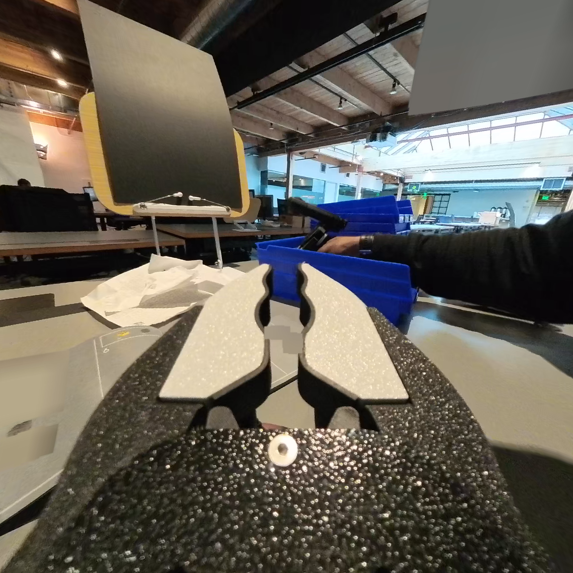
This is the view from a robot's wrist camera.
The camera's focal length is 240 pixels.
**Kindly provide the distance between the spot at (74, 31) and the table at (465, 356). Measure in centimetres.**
Around 620.6 cm, point to point.

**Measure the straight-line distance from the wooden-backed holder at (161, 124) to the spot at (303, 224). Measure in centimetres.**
Somewhere around 238.9 cm.

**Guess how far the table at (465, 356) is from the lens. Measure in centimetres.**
About 31.2 cm.

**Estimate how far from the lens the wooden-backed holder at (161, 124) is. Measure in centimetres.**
It's roughly 53.6 cm from the lens.

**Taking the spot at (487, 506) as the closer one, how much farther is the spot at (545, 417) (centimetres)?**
17.7 cm, approximately.

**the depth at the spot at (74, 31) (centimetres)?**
Approximately 363.9 cm.

